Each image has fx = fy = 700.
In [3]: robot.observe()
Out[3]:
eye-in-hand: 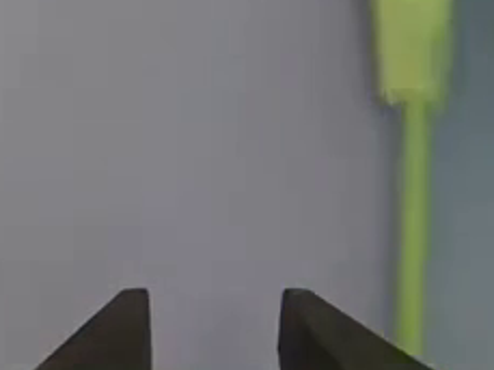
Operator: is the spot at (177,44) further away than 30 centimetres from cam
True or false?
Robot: false
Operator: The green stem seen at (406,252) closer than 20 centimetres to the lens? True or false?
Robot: true
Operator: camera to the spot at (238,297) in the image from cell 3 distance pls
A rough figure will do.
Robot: approximately 14 centimetres
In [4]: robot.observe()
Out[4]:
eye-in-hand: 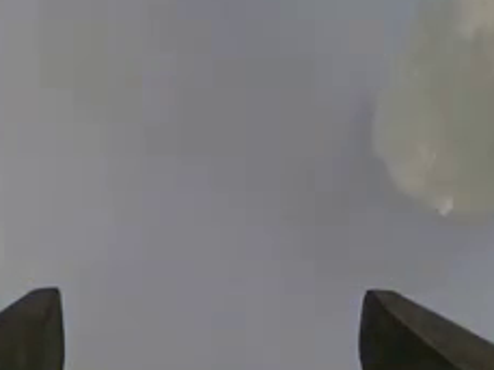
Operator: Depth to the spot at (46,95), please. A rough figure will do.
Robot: approximately 24 centimetres
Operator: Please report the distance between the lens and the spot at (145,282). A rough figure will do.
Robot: approximately 23 centimetres
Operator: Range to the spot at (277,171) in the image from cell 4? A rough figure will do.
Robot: approximately 23 centimetres
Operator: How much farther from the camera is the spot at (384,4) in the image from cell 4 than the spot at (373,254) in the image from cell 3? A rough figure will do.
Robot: 9 centimetres
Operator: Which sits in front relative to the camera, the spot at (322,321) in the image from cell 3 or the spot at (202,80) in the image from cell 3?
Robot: the spot at (322,321) in the image from cell 3
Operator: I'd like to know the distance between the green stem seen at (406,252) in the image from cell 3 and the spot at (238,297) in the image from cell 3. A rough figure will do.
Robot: approximately 3 centimetres
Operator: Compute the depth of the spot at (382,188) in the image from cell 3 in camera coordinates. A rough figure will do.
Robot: approximately 15 centimetres
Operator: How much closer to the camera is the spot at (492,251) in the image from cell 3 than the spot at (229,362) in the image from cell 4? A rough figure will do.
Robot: 7 centimetres
